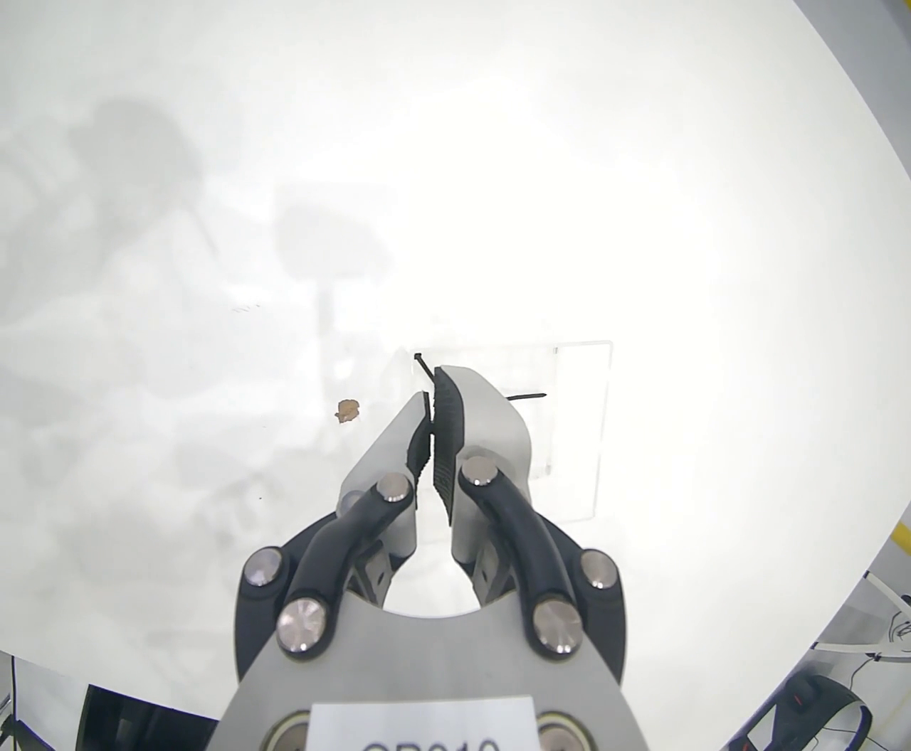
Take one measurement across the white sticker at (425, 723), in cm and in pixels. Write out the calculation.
Physical size ≈ 3.4 cm
Endpoints: (309, 723), (536, 723)
Size in the image = 536 - 309 = 227 px
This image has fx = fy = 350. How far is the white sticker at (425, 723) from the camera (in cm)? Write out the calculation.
Distance = focal length × physical size / size in the image = 350 × 3.4 / 227 = 5.2 cm
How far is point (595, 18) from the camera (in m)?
0.166
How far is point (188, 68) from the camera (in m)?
0.143
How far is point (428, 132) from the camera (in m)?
0.166
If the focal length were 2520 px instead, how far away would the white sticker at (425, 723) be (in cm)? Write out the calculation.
Distance = focal length × physical size / size in the image = 2520 × 3.4 / 227 = 37.7 cm
